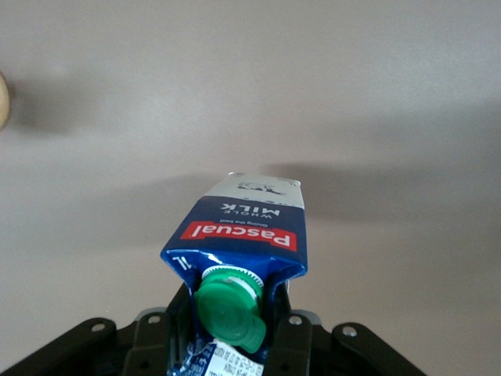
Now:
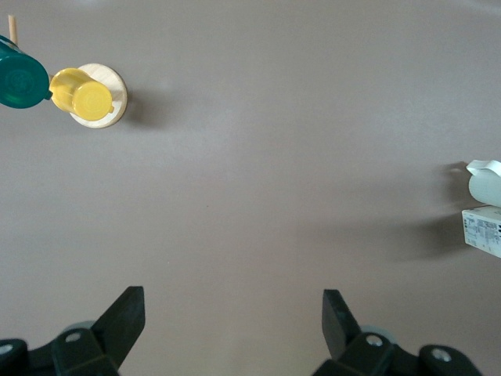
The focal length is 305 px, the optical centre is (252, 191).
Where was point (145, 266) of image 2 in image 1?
[78, 316]
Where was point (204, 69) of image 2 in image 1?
[112, 39]
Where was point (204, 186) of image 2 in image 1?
[138, 208]
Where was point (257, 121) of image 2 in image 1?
[200, 112]
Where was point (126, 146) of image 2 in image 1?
[22, 163]
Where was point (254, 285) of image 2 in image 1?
hidden
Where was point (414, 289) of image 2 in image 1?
[436, 323]
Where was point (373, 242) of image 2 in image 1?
[378, 267]
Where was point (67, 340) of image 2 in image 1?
on the gripper
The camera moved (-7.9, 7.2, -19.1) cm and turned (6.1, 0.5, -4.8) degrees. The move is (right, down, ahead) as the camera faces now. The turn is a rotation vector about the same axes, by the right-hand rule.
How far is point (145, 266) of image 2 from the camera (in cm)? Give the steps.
Same point in image 1: (78, 316)
Lens distortion: small
Corrected for the turn = (78, 316) rotated by (-6.1, -0.5, 4.8) degrees = (54, 340)
Parallax in x = 54 - 145 = -91 px
Pixels from centre = 54 - 252 = -198 px
Depth = (focal length * move right - pixels from centre * move ahead) / parallax = (305 * (-7.9) - (-198) * (-19.1)) / (-91) = (-2409.5 - 3781.8) / (-91) = -6191.3 / (-91) = 68.0 cm
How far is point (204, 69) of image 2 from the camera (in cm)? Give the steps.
Same point in image 1: (112, 39)
Lens distortion: small
Corrected for the turn = (112, 39) rotated by (-6.1, -0.5, 4.8) degrees = (127, 67)
Parallax in x = 127 - 204 = -77 px
Pixels from centre = 127 - 252 = -125 px
Depth = (focal length * move right - pixels from centre * move ahead) / parallax = (305 * (-7.9) - (-125) * (-19.1)) / (-77) = (-2409.5 - 2387.5) / (-77) = -4797 / (-77) = 62.3 cm
